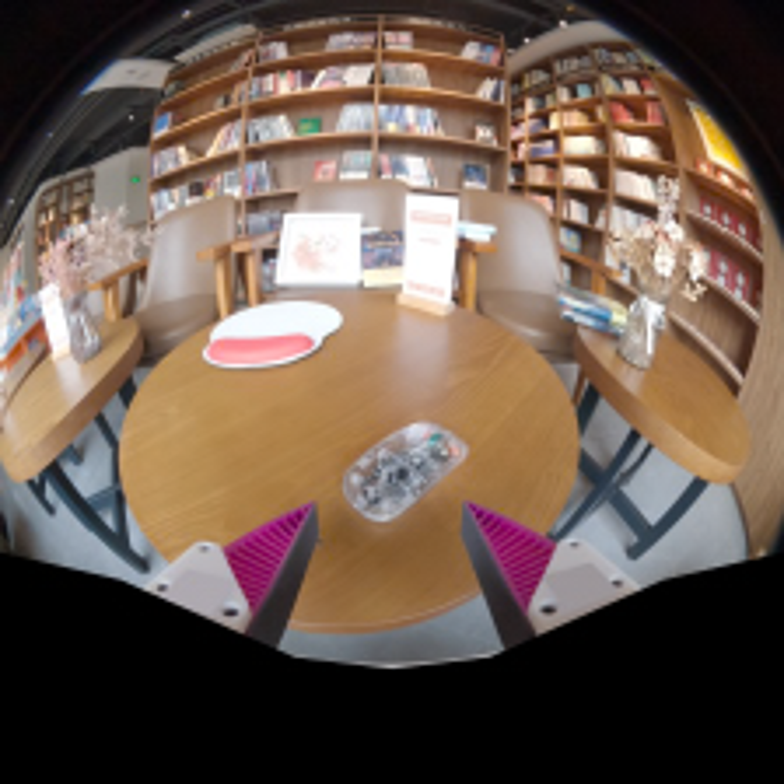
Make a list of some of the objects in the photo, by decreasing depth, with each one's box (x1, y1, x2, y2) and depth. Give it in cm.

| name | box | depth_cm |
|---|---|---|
| book | [312, 161, 336, 182] | 171.5 |
| book | [462, 164, 490, 189] | 168.3 |
| book | [340, 150, 371, 178] | 154.5 |
| brown leather chair | [458, 189, 574, 364] | 110.9 |
| brown leather chair | [294, 178, 410, 231] | 101.7 |
| book | [360, 231, 406, 287] | 99.8 |
| framed picture | [276, 214, 360, 287] | 98.8 |
| brown leather chair | [133, 196, 238, 364] | 98.1 |
| white sign with wooden base | [396, 192, 458, 315] | 47.9 |

